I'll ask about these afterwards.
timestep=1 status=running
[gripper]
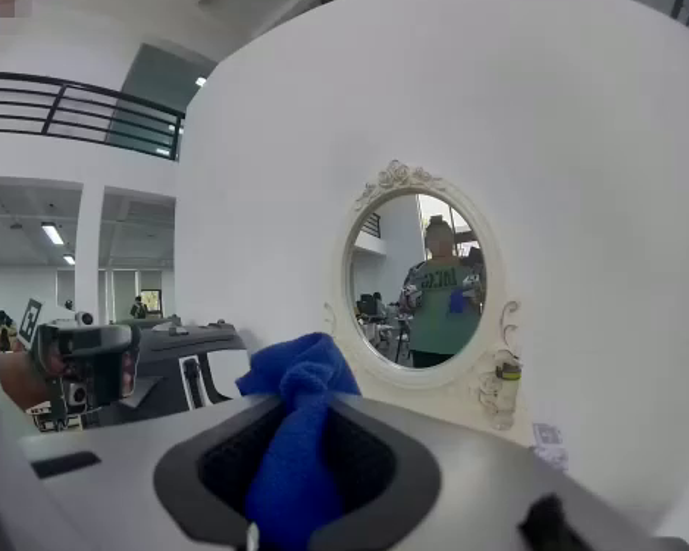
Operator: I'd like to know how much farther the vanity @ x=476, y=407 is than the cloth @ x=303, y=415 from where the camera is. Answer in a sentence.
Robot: Measured from the camera, the vanity @ x=476, y=407 sits behind the cloth @ x=303, y=415 by 0.474 m.
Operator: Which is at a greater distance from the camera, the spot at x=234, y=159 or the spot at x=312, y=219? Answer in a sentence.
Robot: Ranking the spot at x=234, y=159 and the spot at x=312, y=219 by depth, the farther comes out as the spot at x=234, y=159.
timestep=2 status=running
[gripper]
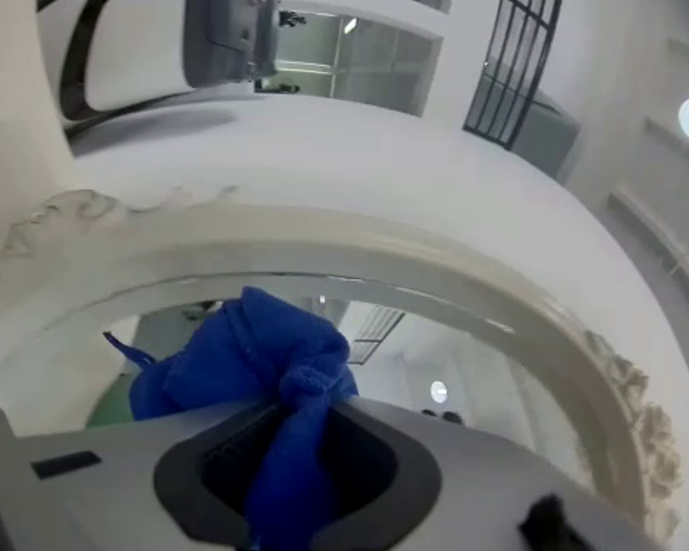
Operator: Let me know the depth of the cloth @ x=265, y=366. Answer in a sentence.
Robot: In camera coordinates, the cloth @ x=265, y=366 has a depth of 0.095 m.
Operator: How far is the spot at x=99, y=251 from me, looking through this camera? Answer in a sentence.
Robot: The spot at x=99, y=251 appears at a camera distance of 0.101 m.
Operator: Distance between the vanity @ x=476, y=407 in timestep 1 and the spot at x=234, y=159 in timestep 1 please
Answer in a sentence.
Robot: In the real scene, the vanity @ x=476, y=407 in timestep 1 and the spot at x=234, y=159 in timestep 1 are separated by 1.765 m, point to point.
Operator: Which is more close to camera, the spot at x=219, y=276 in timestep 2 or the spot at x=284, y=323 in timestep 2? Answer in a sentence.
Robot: The spot at x=219, y=276 in timestep 2 and the spot at x=284, y=323 in timestep 2 differ in depth, and the closer of them is the spot at x=284, y=323 in timestep 2.
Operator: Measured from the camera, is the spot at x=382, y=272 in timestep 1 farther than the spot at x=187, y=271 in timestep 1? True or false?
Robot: false
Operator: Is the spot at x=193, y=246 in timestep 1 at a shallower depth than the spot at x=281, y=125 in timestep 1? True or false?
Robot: false
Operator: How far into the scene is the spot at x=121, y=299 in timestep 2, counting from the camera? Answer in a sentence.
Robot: The camera's distance to the spot at x=121, y=299 in timestep 2 comes out to 0.118 m.
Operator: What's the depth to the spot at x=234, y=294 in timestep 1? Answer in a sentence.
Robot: Measured from the camera, the spot at x=234, y=294 in timestep 1 is 1.230 m away.
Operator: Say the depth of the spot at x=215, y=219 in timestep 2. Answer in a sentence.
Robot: Measured from the camera, the spot at x=215, y=219 in timestep 2 is 0.146 m away.
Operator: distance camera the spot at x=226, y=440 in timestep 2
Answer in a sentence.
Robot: The z-distance from the camera to the spot at x=226, y=440 in timestep 2 is 0.056 m.
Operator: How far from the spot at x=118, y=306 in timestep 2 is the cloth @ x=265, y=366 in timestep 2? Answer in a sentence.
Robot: The vector from the cloth @ x=265, y=366 in timestep 2 to the spot at x=118, y=306 in timestep 2 has a length of 0.141 m.
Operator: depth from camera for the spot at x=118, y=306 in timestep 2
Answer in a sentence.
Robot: The camera's distance to the spot at x=118, y=306 in timestep 2 comes out to 0.118 m.
